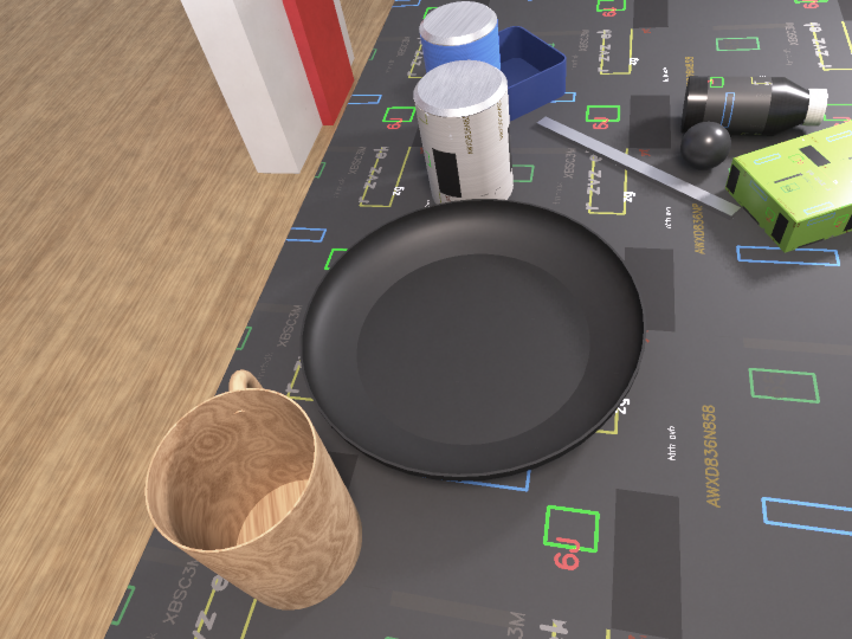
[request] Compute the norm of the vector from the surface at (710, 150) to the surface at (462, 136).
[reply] 21.0 centimetres
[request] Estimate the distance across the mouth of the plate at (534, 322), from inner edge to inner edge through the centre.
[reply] 24.3 centimetres
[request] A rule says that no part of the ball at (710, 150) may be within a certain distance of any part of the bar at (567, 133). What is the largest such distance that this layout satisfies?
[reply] 1.5 centimetres
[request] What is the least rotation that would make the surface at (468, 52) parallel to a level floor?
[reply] 90°
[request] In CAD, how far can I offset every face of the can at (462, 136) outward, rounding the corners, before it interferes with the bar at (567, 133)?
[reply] 6.8 centimetres
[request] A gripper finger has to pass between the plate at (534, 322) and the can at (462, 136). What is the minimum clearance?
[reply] 0.8 centimetres
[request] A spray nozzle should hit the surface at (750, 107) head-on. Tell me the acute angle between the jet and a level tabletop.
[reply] 33°
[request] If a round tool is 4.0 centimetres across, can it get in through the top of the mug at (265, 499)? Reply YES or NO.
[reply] YES
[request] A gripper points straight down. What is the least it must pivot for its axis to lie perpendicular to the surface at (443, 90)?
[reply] 0°
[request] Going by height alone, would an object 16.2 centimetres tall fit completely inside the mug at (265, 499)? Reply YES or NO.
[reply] NO
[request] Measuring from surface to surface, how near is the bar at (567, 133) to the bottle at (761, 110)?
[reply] 4.7 centimetres
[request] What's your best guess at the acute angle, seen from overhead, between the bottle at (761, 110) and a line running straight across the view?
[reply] 15°
